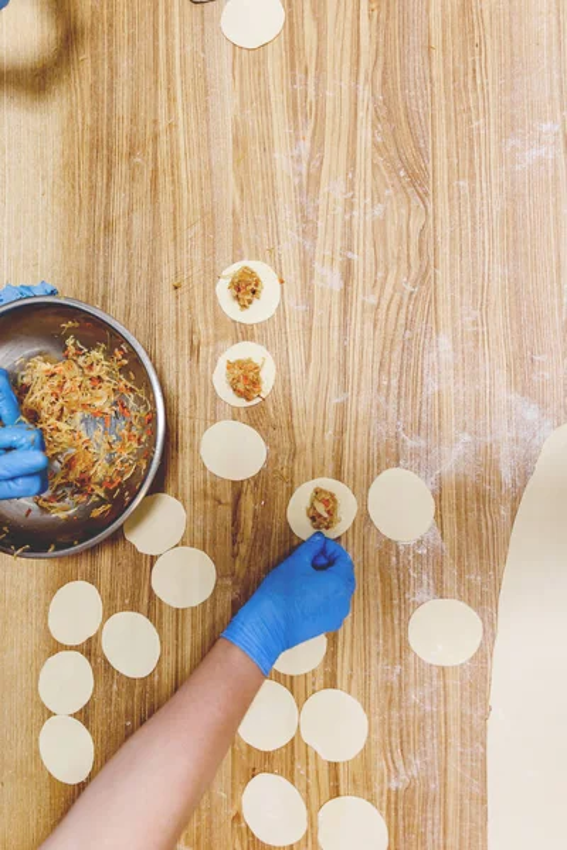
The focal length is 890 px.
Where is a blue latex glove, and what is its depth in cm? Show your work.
Pixel: (295, 602)
Edges: (243, 650), (347, 553)
Span in pixels = √((347 − 243)² + (650 − 553)²) = 142 px
Physical span ≈ 16.0 cm
Distance from the camera = focal length × physical span ÷ span in pixels = 890 × 16.0 ÷ 142 = 100.3 cm
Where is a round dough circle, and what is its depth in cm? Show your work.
Pixel: (445, 632)
Edges: (408, 631), (482, 633)
Span in pixels = √((482 − 408)² + (633 − 631)²) = 74 px
Physical span ≈ 8.2 cm
Distance from the camera = focal length × physical span ÷ span in pixels = 890 × 8.2 ÷ 74 = 98.6 cm
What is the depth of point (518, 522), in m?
0.99
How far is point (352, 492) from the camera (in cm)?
101.6
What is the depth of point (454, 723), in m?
0.99
